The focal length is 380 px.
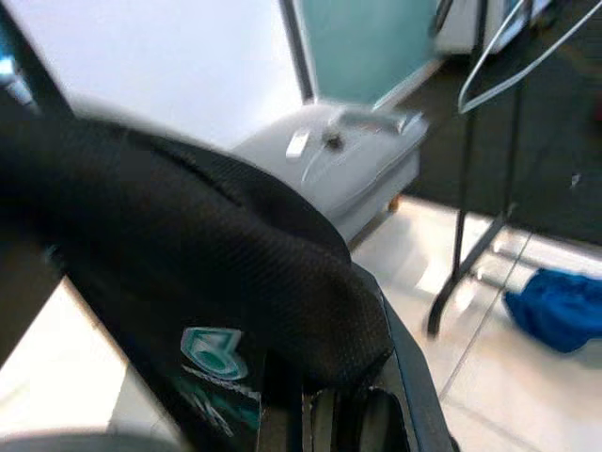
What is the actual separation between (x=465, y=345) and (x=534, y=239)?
41.4 cm

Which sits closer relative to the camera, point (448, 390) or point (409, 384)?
point (409, 384)

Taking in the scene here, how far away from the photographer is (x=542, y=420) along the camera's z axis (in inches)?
31.41

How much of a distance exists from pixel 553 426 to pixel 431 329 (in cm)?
30.5

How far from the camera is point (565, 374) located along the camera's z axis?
0.85 metres

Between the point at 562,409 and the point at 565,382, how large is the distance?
0.06 meters

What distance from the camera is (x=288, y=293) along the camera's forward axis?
0.06 m

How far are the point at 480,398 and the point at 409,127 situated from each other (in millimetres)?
735

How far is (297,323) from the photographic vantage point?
0.06m

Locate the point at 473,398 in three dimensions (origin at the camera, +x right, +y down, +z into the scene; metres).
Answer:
(0.388, 0.400, 0.855)

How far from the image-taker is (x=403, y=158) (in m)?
1.07

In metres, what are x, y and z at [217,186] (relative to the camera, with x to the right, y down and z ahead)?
(-0.015, -0.006, 0.070)

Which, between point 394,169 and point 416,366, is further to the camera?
point 394,169

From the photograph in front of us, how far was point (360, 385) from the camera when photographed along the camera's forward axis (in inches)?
2.58

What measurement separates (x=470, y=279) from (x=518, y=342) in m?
0.19

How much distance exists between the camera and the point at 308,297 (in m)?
0.06

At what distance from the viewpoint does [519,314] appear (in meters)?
0.90

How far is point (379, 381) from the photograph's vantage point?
0.213 ft

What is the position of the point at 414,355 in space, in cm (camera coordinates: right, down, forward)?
(2.1, 2.5, 7.1)

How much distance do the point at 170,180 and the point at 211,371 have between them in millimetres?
93

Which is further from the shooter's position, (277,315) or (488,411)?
(488,411)
